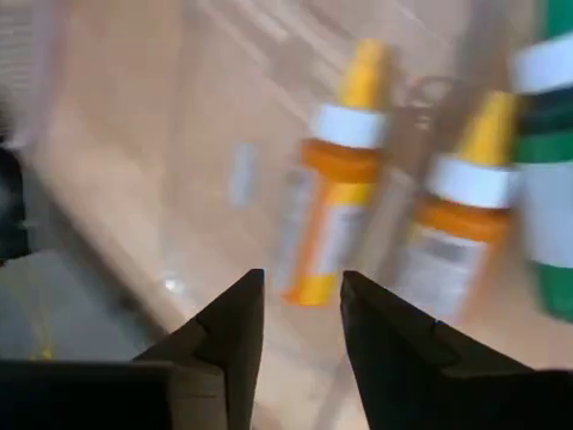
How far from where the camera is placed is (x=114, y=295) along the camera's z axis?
0.30m

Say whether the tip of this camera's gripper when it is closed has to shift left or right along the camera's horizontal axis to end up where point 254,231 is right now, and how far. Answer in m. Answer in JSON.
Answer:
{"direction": "left", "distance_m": 0.023}

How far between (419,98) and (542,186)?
0.204 feet

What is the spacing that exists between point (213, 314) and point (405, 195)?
0.13 m

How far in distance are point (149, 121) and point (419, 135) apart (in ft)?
0.54

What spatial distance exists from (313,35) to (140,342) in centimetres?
24.1

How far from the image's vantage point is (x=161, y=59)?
225 mm

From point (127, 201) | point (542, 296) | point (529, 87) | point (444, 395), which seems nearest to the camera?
point (444, 395)

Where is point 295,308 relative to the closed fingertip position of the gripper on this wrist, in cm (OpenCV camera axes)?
(0.1, 3.7, 12.5)

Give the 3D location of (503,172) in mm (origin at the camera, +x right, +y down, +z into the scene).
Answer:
(76, -15, 140)

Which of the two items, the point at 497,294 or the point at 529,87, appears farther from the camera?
the point at 497,294

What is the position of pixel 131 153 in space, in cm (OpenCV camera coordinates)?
(-10.7, -4.2, 26.1)

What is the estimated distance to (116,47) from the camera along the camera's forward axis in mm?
238

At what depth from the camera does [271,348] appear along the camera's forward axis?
25.5cm

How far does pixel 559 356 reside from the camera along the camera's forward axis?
17.5 cm

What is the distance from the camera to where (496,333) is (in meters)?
0.18

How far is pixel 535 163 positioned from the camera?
0.13 meters

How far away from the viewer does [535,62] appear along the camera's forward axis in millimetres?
123

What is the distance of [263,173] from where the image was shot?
0.22 meters

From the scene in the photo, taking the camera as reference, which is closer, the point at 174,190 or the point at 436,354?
the point at 436,354

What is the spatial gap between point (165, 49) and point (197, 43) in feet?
0.08

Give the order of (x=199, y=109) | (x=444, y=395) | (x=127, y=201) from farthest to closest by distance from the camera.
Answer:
(x=127, y=201), (x=199, y=109), (x=444, y=395)

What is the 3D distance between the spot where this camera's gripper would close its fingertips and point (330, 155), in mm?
76

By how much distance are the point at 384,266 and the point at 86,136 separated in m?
0.23

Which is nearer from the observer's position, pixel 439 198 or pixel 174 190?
pixel 439 198

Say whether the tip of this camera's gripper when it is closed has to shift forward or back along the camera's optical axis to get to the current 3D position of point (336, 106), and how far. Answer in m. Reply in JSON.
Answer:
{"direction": "forward", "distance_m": 0.056}

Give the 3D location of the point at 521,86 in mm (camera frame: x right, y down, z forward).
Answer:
(75, -41, 128)
